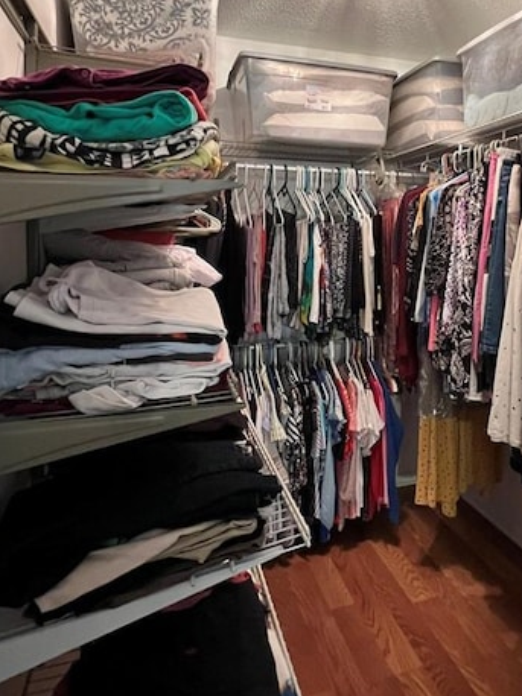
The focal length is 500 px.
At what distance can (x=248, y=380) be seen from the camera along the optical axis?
2245mm

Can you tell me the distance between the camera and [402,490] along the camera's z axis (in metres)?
2.81

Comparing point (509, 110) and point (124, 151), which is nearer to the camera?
point (124, 151)

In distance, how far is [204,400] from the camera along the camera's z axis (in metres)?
0.87

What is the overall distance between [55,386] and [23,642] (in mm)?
325

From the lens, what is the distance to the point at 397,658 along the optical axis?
5.80 ft

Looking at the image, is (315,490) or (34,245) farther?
(315,490)

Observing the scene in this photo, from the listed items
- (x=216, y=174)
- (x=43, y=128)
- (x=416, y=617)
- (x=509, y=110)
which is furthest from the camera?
(x=416, y=617)

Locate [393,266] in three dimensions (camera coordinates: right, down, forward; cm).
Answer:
(59, -37, 207)

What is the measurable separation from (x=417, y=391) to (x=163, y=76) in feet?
6.54

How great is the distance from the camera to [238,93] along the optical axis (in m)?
2.04

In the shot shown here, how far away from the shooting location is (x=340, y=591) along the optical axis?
6.91 ft

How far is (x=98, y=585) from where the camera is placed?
0.84 meters

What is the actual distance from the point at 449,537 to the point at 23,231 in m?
2.15

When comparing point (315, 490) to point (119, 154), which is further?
point (315, 490)

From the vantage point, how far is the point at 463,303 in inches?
63.1

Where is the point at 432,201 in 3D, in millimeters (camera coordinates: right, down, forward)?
(671, -575, 1771)

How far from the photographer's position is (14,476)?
1154mm

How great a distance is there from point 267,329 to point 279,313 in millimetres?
79

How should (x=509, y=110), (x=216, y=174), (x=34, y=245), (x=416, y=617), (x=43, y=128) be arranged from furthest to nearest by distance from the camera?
(x=416, y=617), (x=509, y=110), (x=34, y=245), (x=216, y=174), (x=43, y=128)

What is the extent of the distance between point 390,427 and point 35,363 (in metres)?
1.76

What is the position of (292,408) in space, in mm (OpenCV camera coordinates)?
(158, 226, 2184)

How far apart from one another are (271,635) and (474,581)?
4.43ft
